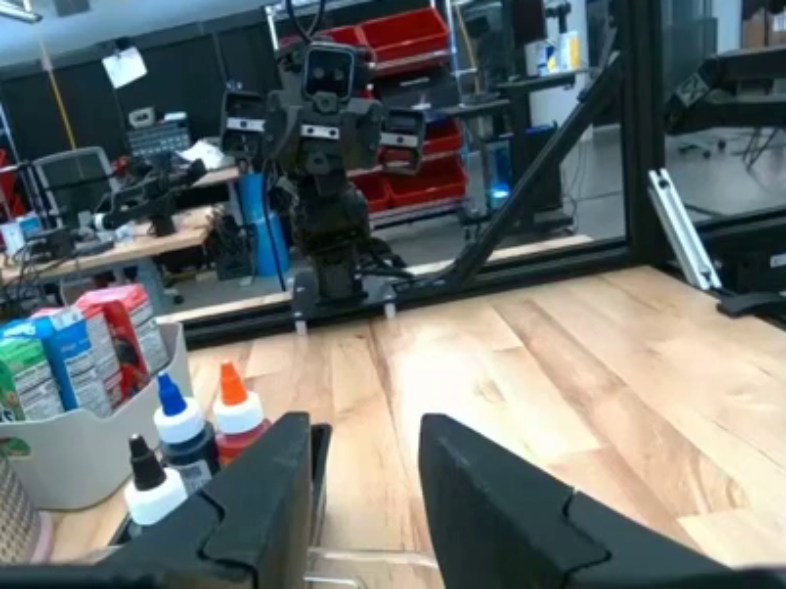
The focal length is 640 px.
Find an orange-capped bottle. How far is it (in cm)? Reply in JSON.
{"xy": [241, 421], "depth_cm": 36.1}
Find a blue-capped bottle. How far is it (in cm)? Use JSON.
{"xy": [190, 447], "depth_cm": 37.1}
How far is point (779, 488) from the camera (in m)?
0.352
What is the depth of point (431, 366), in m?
0.596
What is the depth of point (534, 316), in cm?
66.8
